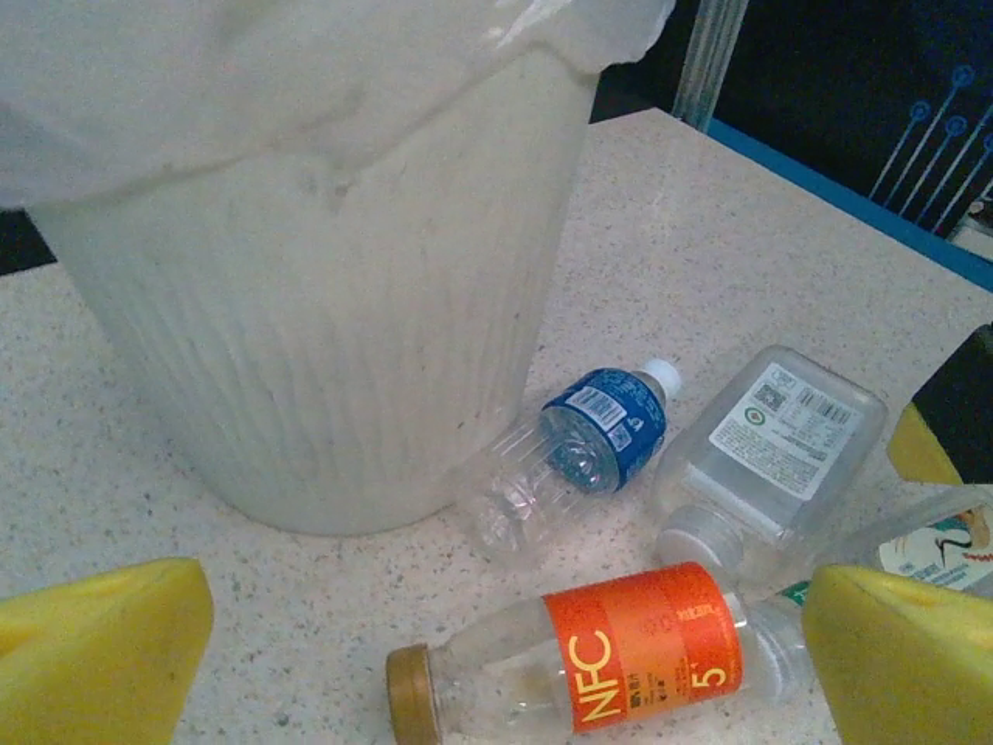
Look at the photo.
(1) Would a rightward sideways sweep of the gripper, in the camera's view, be the direction that could clip the orange-labelled bottle seen at (621, 652)?
Solution: Yes.
(2) If the bin seen at (311, 342) were slid straight up to the top edge of the photo, would it still be in the right half?
Solution: No.
